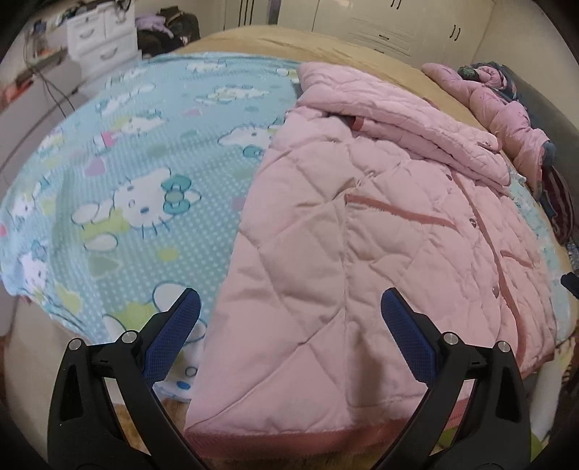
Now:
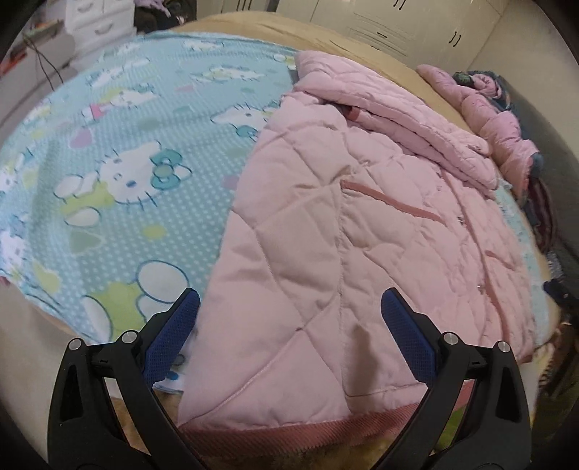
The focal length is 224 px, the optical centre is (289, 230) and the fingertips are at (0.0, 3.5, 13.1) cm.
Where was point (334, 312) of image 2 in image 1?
[338, 326]
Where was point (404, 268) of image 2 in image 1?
[411, 278]
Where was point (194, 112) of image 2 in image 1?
[200, 135]
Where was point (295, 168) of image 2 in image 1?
[298, 186]
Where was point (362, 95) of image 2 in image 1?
[364, 104]
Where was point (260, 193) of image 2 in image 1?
[264, 214]
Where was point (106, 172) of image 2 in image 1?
[121, 199]
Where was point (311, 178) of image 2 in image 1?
[314, 195]
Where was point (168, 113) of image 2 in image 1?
[176, 138]
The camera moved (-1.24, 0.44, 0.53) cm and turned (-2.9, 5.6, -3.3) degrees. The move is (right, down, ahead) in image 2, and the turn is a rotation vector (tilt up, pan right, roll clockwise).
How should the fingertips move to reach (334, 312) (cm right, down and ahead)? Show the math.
Same point in image 1: (338, 326)
Lens distortion: small
With the camera's turn undone = (338, 326) rotated by (2.9, -5.6, 3.3) degrees = (310, 313)
Parallax in x = 310 - 334 = -24 px
Pixels from centre = 310 - 289 = 21 px
Depth = (focal length * move right - pixels from centre * move ahead) / parallax = (224 * (-1.24) - 21 * 0.53) / (-24) = (-277.76 - 11.13) / (-24) = -288.89 / (-24) = 12.0 cm
Right of the camera ~ 2.6 cm
Down from the camera ~ 4.7 cm
From the fingertips = (right, down, depth) - fingertips = (2.6, 4.7, 12.0) - (0.0, 3.5, 13.1) = (2.6, 1.2, -1.1) cm
If I closed now, would that point be between the fingertips? maybe
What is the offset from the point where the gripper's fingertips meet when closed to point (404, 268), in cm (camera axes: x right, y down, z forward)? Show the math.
Same point in image 1: (411, 278)
Lens distortion: significant, but it mostly cancels in the depth
With the camera's turn undone = (411, 278) rotated by (2.9, -5.6, 3.3) degrees = (381, 270)
Parallax in x = 381 - 404 = -23 px
Pixels from centre = 381 - 289 = 92 px
Depth = (focal length * move right - pixels from centre * move ahead) / parallax = (224 * (-1.24) - 92 * 0.53) / (-23) = (-277.76 - 48.76) / (-23) = -326.52 / (-23) = 14.2 cm
Right of the camera ~ 8.2 cm
Down from the camera ~ 2.7 cm
From the fingertips = (right, down, depth) - fingertips = (8.2, 2.7, 14.2) - (0.0, 3.5, 13.1) = (8.2, -0.8, 1.1) cm
If I closed now, would that point be between the fingertips? no
